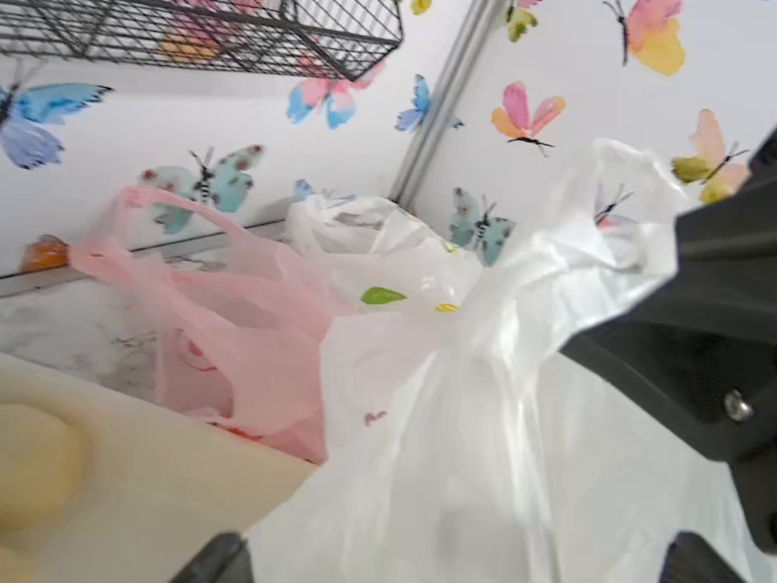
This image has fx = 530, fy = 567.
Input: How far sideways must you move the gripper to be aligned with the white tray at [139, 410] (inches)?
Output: Estimate: 8.5 inches to the left.
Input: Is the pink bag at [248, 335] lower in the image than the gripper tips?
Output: No.
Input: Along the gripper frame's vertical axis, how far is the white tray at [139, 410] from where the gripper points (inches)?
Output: Go 6.9 inches down.
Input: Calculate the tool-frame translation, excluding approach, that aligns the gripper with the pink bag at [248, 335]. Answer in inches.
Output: Shift 5.3 inches to the left and 4.9 inches down.
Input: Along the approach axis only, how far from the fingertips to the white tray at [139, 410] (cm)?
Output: Estimated 22.5 centimeters.
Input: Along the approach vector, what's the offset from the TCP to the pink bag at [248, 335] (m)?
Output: 0.237 meters.
